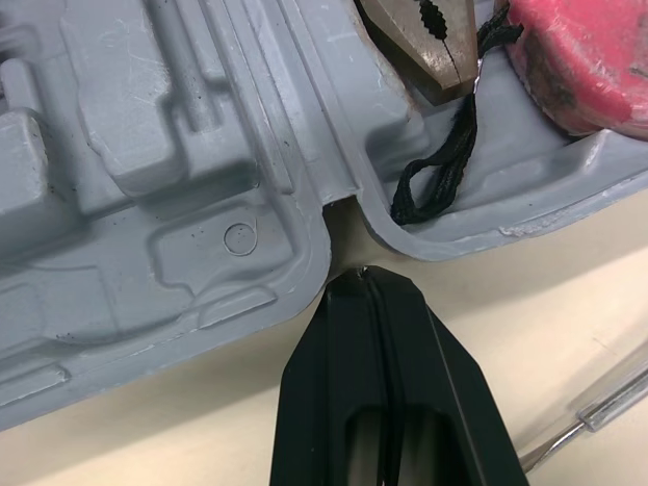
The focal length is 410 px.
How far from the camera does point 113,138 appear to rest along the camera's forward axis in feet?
0.287

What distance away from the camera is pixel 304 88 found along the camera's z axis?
0.090 metres

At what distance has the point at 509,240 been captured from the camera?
0.084 metres

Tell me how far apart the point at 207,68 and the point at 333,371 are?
2.90 inches

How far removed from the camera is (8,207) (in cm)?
8.8

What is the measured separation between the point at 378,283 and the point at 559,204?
0.043 m

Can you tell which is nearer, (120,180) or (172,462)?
(120,180)

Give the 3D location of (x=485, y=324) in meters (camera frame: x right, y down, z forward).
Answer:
(0.044, 0.022, 0.110)

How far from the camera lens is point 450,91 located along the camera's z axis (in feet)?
0.313

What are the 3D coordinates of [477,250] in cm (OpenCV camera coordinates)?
(3.2, 0.2, 8.5)

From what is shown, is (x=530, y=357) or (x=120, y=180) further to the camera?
(x=530, y=357)

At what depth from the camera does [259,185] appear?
100 mm

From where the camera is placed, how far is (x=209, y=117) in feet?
0.310

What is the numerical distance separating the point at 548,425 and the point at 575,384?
1.3 centimetres

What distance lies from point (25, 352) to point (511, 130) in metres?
0.132

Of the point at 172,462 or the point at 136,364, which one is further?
the point at 172,462

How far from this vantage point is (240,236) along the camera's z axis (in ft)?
0.328

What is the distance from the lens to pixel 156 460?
11.0 cm

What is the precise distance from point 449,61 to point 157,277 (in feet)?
0.285

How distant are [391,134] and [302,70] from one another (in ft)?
0.082

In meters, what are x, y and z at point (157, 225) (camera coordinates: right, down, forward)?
(-0.042, -0.004, 0.101)
